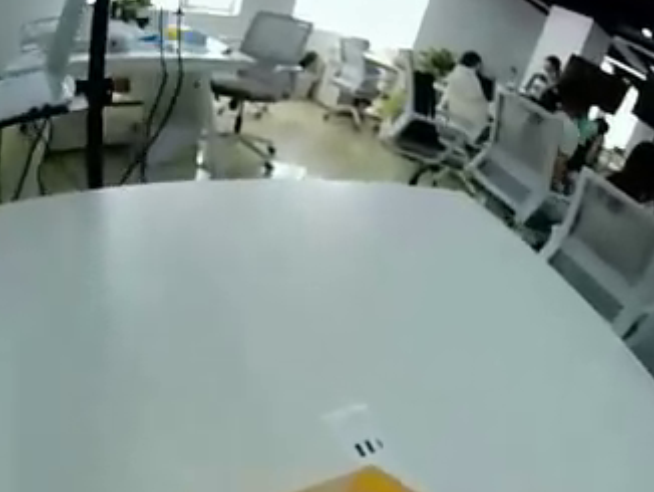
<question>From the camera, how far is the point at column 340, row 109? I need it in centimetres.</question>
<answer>434.1 cm</answer>
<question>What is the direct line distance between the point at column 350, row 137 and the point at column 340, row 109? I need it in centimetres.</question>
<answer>66.6 cm</answer>
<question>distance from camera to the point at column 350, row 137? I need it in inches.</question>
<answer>151.6 in</answer>
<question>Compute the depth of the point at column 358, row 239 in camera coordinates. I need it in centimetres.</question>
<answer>61.2 cm</answer>
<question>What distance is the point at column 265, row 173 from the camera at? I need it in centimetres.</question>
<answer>258.6 cm</answer>
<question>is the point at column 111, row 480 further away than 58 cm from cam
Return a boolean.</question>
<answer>false</answer>
